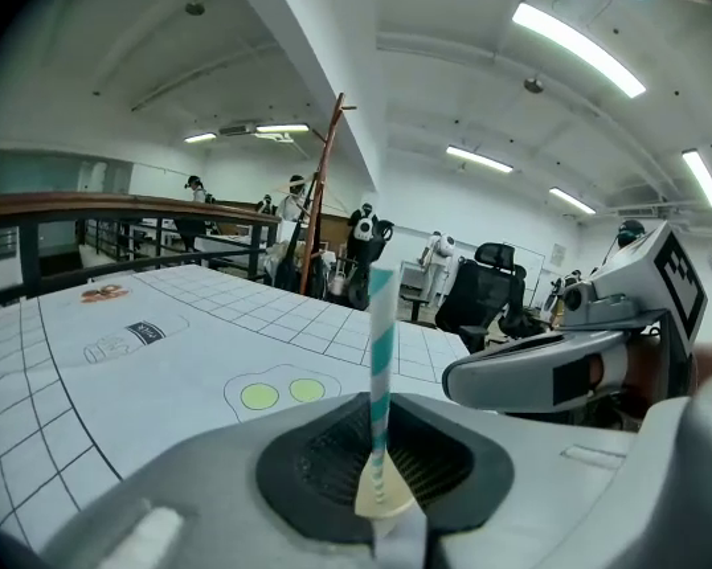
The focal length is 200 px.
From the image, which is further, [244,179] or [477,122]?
[244,179]

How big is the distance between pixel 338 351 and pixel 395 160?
184.90 inches

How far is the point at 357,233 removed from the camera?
3739mm

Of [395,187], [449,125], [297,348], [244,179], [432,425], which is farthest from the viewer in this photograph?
[244,179]

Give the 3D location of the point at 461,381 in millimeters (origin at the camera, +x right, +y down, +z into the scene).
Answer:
(58, 54, 94)

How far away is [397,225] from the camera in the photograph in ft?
13.915

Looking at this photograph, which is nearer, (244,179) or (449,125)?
(449,125)

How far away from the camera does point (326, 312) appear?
51.6cm

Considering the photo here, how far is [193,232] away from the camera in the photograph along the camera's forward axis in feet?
5.383

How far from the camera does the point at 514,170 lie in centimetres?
318.1

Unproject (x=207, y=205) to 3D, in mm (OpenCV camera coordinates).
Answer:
(-665, -355, 767)

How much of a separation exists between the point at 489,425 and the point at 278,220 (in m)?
1.481

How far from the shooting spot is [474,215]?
3882 millimetres

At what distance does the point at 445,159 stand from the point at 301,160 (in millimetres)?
3259

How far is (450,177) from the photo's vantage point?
12.601 feet

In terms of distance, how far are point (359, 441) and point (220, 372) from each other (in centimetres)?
24.9

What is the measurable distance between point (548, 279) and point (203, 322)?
6.112 metres

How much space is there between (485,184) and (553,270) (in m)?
2.802

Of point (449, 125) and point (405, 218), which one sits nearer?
point (449, 125)

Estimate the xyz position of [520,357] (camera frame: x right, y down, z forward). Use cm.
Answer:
(8.3, 3.7, 7.8)

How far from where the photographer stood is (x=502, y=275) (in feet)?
3.895

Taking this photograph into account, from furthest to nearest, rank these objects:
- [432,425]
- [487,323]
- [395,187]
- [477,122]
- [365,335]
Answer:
[395,187] → [477,122] → [487,323] → [365,335] → [432,425]

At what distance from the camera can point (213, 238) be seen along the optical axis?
147.5 cm
